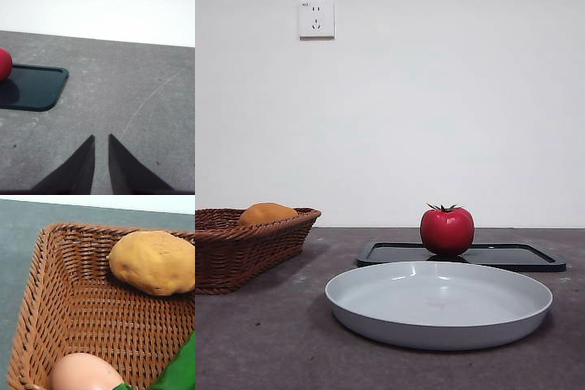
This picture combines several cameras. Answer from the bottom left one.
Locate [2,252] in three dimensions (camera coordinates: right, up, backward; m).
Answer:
(-0.127, 0.054, -0.508)

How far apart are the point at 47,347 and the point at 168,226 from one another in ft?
1.487

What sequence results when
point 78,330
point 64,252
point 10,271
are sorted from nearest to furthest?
point 78,330 < point 64,252 < point 10,271

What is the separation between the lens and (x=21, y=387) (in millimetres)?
206

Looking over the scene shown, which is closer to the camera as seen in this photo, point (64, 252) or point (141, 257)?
point (141, 257)

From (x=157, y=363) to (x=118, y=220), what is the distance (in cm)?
40.2

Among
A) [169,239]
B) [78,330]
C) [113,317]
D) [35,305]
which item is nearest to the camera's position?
[35,305]

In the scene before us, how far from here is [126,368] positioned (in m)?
0.312

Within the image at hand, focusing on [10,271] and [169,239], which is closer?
[169,239]

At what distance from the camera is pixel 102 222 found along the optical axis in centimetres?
66.3

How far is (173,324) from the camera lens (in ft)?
1.249

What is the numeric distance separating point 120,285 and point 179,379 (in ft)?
0.599

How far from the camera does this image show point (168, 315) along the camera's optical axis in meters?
0.392

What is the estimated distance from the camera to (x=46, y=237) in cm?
39.5

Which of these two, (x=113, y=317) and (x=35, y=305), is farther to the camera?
(x=113, y=317)

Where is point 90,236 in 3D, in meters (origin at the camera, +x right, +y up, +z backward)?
(-0.008, 0.063, -0.439)

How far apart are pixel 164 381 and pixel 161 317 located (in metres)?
0.127

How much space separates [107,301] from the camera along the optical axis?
1.321 feet

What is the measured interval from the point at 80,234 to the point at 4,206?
29.5cm

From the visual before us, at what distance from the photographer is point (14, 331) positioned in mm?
352

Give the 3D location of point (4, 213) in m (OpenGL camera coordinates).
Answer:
(-0.156, 0.133, -0.648)

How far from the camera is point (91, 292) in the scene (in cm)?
41.7

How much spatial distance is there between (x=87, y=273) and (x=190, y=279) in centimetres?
11.3
